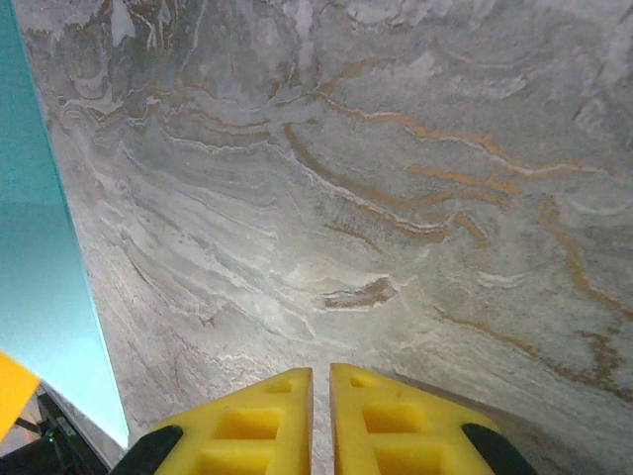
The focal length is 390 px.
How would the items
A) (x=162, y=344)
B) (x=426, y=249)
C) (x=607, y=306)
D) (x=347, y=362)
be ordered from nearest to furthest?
1. (x=607, y=306)
2. (x=426, y=249)
3. (x=347, y=362)
4. (x=162, y=344)

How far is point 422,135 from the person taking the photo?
8.0 centimetres

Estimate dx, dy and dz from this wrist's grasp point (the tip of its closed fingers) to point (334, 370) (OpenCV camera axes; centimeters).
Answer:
(0.3, -0.5, -0.6)

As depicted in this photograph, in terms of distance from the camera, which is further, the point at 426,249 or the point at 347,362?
the point at 347,362

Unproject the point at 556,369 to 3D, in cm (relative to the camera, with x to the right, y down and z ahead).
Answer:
(4.5, 2.5, 7.2)

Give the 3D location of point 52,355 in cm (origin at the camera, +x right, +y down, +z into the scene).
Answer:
(-8.6, 3.8, 12.5)

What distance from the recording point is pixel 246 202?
12.4 cm

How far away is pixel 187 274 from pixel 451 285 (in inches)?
4.53

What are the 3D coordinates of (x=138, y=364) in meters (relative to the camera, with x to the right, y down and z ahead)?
(-0.104, 0.074, 0.224)

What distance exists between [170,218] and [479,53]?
131 millimetres

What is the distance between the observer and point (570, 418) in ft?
0.236

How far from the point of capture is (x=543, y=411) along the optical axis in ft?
0.246

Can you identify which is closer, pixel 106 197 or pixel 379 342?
pixel 379 342

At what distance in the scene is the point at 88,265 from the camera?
250mm

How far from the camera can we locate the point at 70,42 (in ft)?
0.646

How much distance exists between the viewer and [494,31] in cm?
6.8

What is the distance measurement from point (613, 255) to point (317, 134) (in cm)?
6.7

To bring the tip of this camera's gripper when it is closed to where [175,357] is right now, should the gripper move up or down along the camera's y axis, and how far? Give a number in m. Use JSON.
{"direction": "down", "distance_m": 0.023}

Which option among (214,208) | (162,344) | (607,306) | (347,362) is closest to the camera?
(607,306)

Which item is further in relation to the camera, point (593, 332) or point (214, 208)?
point (214, 208)

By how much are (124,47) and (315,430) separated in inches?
6.55

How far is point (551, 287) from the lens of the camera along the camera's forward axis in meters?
0.070

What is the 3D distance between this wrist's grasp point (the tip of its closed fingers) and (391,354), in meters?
0.019

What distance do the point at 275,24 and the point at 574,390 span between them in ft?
0.353

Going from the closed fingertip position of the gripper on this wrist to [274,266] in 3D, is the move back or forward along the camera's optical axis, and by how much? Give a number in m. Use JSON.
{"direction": "forward", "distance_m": 0.028}

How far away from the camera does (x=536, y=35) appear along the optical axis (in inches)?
2.51

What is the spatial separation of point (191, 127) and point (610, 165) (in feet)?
0.403
